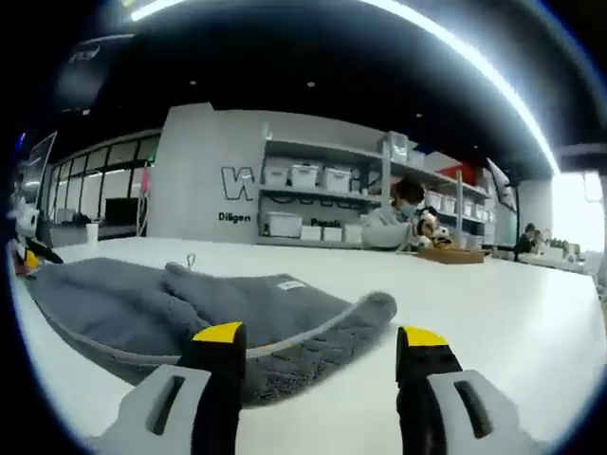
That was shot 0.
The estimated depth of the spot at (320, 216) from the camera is 284 centimetres.
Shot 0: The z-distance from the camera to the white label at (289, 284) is 38 centimetres.
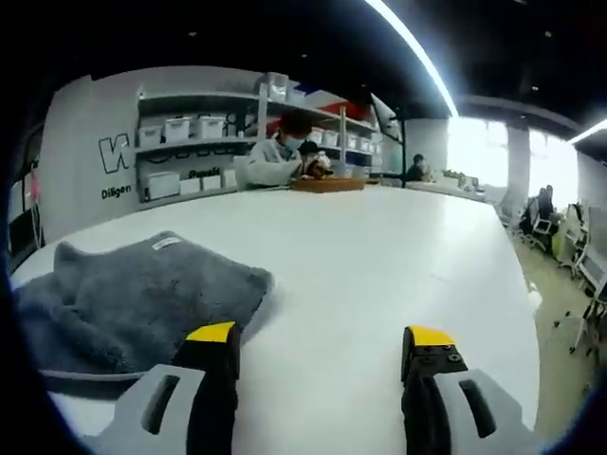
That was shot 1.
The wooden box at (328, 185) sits 91 centimetres from the camera.
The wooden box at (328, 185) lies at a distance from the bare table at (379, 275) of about 75 centimetres.
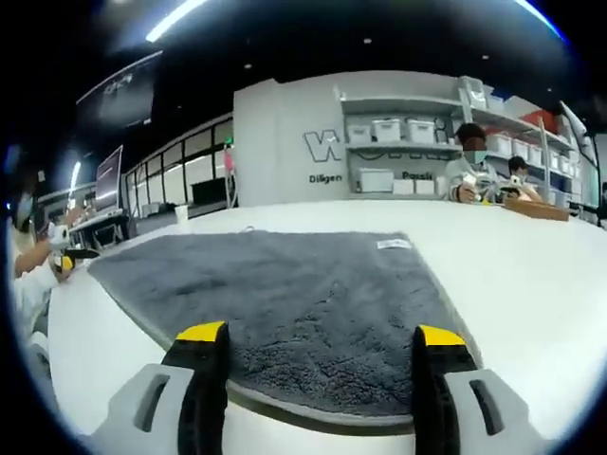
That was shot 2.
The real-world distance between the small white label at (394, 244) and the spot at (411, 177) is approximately 256 centimetres.
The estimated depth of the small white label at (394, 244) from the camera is 31 centimetres.
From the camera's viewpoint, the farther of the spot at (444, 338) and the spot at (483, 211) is the spot at (483, 211).
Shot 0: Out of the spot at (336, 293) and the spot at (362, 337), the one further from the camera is the spot at (336, 293).
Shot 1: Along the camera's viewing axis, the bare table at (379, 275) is 21 centimetres out.
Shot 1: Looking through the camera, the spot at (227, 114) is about 226 centimetres away.
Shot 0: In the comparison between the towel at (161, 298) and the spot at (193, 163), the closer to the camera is the towel at (161, 298).
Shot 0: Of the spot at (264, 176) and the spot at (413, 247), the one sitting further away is the spot at (264, 176).
